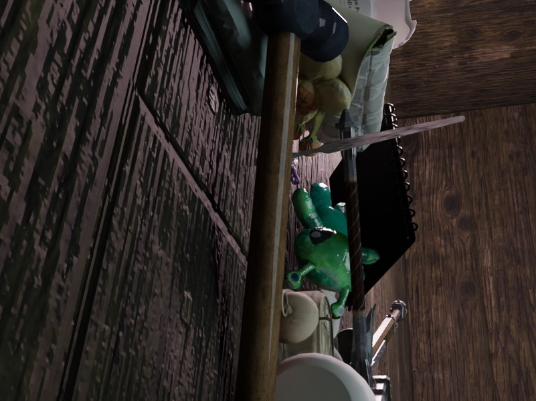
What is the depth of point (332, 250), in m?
0.641
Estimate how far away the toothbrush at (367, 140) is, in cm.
51.4
